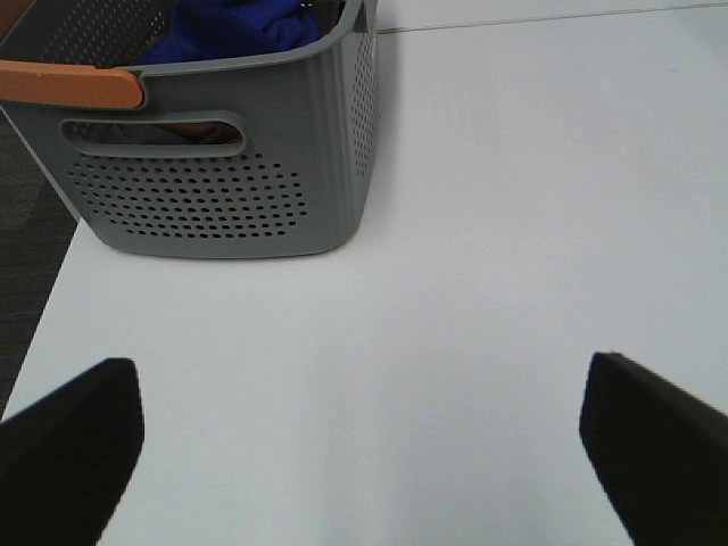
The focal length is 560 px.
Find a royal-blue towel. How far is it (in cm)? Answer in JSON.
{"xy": [233, 27], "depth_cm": 49.0}
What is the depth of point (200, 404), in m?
0.399
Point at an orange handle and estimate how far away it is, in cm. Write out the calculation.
Pixel: (68, 83)
Endpoints: (70, 106), (73, 65)
Span in the image = sqrt((73 - 70)^2 + (106 - 65)^2) = 41 px
Real span ≈ 2.5 cm
Distance from the camera = focal length * real span / span in the image = 560 * 2.5 / 41 = 34.1 cm
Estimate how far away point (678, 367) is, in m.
0.388
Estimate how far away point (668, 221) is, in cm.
47.1
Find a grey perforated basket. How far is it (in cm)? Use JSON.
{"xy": [217, 199], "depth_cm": 42.3}
